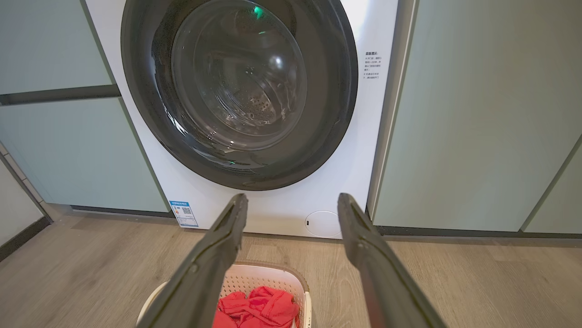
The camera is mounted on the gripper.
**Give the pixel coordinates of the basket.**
column 273, row 277

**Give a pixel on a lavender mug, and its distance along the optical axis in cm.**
I don't see the lavender mug anywhere in the frame.

